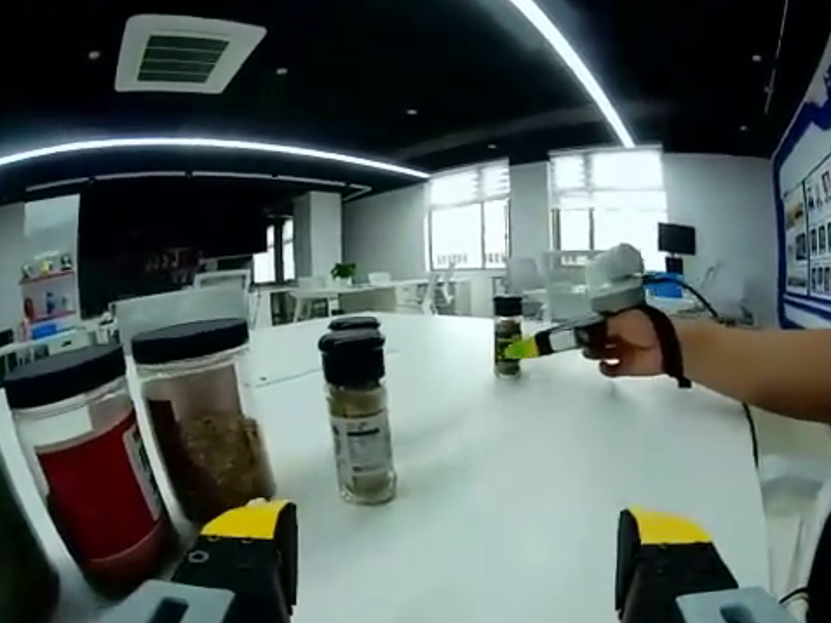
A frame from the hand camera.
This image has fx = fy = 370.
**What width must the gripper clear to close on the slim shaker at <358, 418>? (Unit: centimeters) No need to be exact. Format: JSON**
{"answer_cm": 3}

